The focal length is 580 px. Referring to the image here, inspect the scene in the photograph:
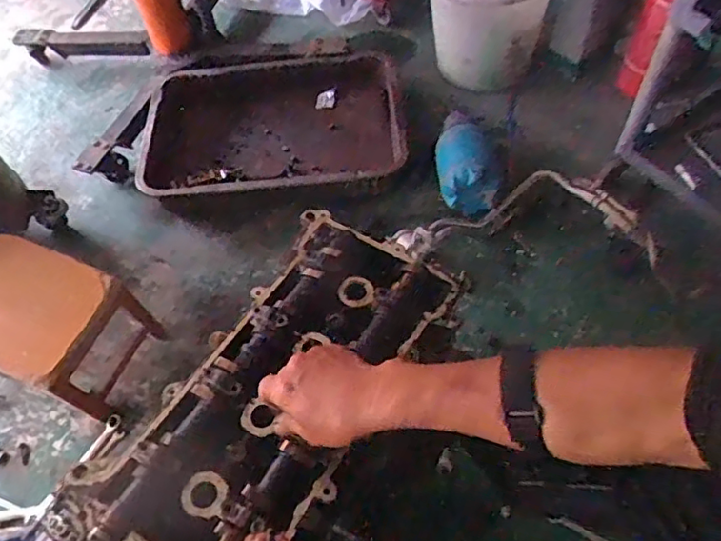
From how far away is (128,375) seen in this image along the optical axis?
1.177m

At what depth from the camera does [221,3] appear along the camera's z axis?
1806 millimetres

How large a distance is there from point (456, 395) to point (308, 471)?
0.602ft

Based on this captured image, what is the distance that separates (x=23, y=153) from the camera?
1585mm

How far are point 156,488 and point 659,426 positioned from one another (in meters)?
0.413

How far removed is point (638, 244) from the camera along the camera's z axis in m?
1.179

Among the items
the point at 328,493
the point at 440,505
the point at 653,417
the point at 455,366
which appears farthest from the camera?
the point at 440,505

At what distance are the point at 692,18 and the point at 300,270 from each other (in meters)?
0.811

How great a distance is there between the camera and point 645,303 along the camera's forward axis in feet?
3.945

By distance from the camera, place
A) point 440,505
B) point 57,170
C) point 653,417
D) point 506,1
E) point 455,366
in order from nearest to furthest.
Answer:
point 653,417, point 455,366, point 440,505, point 506,1, point 57,170

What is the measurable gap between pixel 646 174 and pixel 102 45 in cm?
148.0

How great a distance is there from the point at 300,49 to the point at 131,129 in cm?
48.9

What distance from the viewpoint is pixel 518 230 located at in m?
1.278

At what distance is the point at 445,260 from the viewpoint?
128.1cm

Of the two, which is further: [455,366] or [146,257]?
[146,257]

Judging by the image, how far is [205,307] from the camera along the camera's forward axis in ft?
4.226

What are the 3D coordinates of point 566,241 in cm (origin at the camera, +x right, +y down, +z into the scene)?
(44.2, -6.2, 125.1)

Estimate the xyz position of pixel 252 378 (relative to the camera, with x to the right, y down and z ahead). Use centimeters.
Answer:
(-10.9, 10.9, 58.8)

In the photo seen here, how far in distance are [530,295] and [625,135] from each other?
0.395 m

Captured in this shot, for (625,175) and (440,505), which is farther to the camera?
(625,175)

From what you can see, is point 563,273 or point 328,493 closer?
point 328,493

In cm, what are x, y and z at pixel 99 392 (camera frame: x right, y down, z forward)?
(-51.2, 24.0, 114.2)

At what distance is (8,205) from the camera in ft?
4.317
